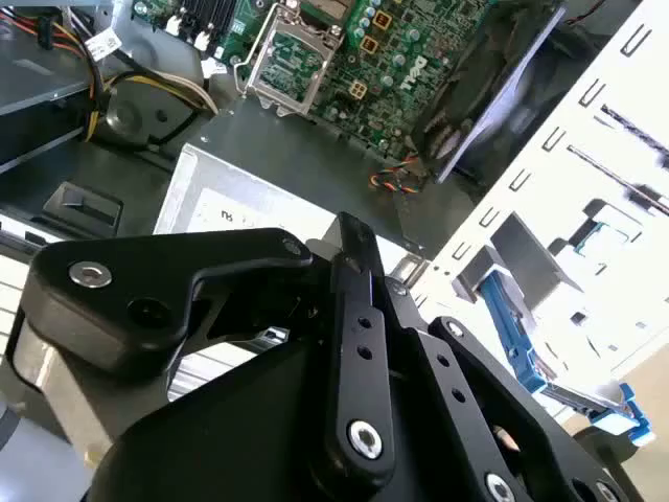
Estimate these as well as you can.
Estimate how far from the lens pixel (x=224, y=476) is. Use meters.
0.055 m.
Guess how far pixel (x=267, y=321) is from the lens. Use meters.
0.107 m.
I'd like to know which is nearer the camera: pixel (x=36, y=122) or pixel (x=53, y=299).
Pixel (x=53, y=299).
